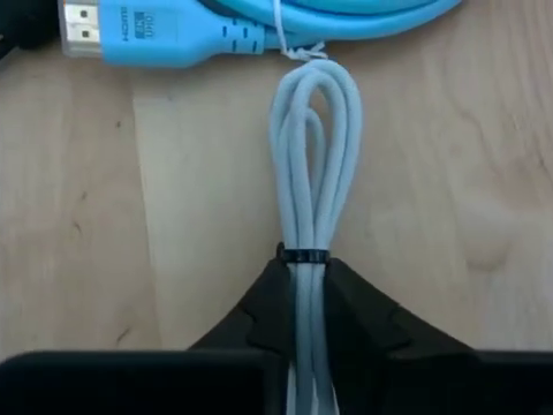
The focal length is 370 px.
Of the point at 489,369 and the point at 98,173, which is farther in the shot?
the point at 98,173

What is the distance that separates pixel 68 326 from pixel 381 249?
9.6 cm

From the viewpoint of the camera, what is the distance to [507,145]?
0.12 meters

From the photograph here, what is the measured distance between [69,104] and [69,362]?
10.5 cm

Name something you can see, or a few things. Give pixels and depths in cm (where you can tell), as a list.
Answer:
- short grey cable (312, 173)
- light-blue plug (143, 29): 10.2 cm
- black tie band (304, 256)

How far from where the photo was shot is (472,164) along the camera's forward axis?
118 mm

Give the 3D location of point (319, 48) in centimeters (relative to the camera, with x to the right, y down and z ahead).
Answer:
(1.3, -4.9, 11.5)

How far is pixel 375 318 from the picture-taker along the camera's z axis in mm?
69

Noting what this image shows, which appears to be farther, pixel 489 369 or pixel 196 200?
pixel 196 200

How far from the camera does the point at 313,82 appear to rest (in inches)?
3.91

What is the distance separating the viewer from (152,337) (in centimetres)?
10.9

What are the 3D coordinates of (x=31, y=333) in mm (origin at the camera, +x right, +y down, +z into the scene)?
(-73, 37, 108)

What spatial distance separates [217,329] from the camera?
6.4cm

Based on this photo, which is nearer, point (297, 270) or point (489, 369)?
point (489, 369)

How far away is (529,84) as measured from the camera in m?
0.12

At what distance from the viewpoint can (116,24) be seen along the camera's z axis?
10.0cm

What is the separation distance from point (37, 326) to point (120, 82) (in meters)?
0.08

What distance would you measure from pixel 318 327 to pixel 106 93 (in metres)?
0.10
